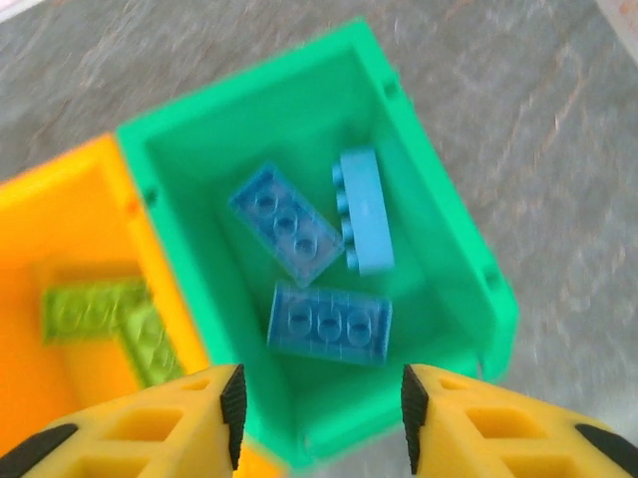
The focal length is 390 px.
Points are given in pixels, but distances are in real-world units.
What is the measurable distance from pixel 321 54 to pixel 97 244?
17.7 centimetres

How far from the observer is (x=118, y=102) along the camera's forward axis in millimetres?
252

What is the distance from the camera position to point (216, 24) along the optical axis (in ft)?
0.834

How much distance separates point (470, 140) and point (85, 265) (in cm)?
25.0

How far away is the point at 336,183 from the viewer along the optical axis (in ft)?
0.694

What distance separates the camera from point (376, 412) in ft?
0.605

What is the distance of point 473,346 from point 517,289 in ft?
0.211

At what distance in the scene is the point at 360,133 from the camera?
227 millimetres

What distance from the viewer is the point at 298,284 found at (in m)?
0.234

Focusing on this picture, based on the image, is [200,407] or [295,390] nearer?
[200,407]

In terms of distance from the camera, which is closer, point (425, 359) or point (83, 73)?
point (425, 359)

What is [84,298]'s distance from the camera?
0.227 m

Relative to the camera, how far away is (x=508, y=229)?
23.5 centimetres

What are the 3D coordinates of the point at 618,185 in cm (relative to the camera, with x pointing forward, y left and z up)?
(23.5, -18.0, 3.1)

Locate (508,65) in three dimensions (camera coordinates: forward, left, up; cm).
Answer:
(24.5, -11.8, 10.8)

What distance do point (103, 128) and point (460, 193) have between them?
0.231m

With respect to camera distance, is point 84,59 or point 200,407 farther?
point 84,59
